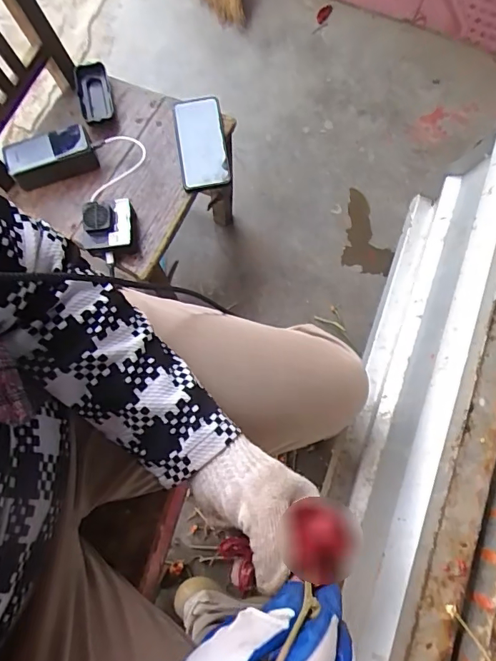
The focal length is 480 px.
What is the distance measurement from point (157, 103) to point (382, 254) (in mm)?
585

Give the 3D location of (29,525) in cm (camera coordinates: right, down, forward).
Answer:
(-15.2, 13.6, 33.1)

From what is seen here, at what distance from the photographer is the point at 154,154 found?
77.4cm

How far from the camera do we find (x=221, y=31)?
1.223 m

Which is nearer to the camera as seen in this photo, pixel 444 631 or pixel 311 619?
pixel 311 619

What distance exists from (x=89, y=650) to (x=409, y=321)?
526 millimetres

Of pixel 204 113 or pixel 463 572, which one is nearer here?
pixel 463 572

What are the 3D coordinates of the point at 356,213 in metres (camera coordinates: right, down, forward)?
(0.265, -0.286, 1.158)

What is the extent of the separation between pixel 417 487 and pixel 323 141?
1002 mm

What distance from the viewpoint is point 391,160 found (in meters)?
1.198

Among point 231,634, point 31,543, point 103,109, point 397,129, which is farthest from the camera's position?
point 397,129

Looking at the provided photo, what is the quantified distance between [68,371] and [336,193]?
3.124ft

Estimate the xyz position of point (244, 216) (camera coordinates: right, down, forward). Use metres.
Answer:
(-0.007, -0.263, 1.098)

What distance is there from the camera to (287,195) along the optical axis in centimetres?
111.4

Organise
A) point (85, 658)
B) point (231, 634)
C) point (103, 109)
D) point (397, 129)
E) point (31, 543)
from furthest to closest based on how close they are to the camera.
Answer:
point (397, 129)
point (103, 109)
point (85, 658)
point (31, 543)
point (231, 634)

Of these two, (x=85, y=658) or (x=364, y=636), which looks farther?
(x=364, y=636)

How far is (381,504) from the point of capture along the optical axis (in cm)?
56.6

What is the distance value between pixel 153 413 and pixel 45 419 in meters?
0.086

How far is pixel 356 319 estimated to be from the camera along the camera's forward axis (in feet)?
3.456

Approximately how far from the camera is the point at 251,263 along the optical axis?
1090 mm

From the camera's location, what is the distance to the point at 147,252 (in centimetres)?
73.5

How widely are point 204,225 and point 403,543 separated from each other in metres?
0.822

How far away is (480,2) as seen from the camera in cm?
136.9
